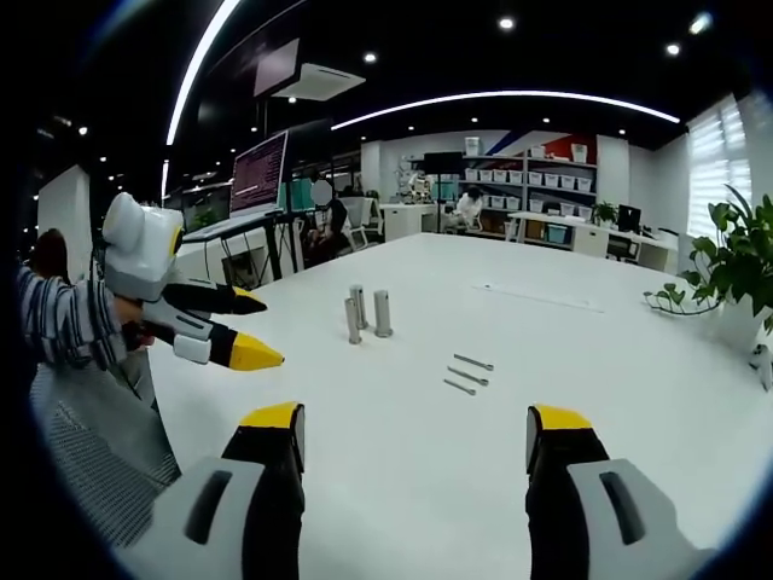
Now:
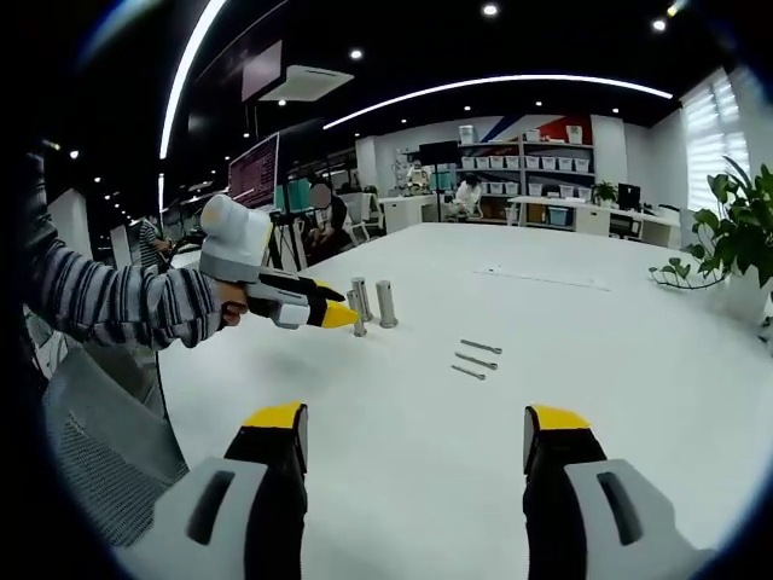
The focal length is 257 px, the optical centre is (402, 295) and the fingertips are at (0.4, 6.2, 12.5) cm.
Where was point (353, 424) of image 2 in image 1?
[347, 430]
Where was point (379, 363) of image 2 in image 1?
[374, 371]
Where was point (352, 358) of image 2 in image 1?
[347, 364]
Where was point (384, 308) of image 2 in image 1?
[380, 318]
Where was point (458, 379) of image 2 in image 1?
[450, 393]
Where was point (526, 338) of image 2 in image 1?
[518, 356]
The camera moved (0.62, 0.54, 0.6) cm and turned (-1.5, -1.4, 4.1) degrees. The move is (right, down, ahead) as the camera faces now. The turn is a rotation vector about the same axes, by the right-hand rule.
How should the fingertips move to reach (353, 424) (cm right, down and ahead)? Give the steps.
Same point in image 1: (347, 430)
Lens distortion: too large to triangulate
Depth by eye ≈ 20.3 cm
Right of the camera ≈ -4.3 cm
Down from the camera ≈ 11.4 cm
From the fingertips = (right, down, depth) − fingertips = (-4.3, 11.4, 20.3) − (0.4, 6.2, 12.5) = (-4.7, 5.2, 7.8) cm
Is that point where the fingertips would close? no
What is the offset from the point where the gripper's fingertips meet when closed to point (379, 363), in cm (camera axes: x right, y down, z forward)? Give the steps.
Same point in image 1: (374, 371)
Lens distortion: small
With the camera's turn undone = (374, 371) rotated by (1.5, 1.4, -4.1) degrees = (386, 365)
Parallax in x = 386 − 379 = 7 px, too small to triangulate
Depth by eye ≈ 28.3 cm
Right of the camera = (x − centre x) × depth ÷ focal length = (379 − 402) × 28.3 ÷ 257 = -2.5 cm
Down from the camera = (y − centre y) × depth ÷ focal length = (363 − 295) × 28.3 ÷ 257 = 7.5 cm
From the fingertips = (right, down, depth) − fingertips = (-2.5, 7.5, 28.3) − (0.4, 6.2, 12.5) = (-2.9, 1.3, 15.8) cm
Is that point where the fingertips would close? no
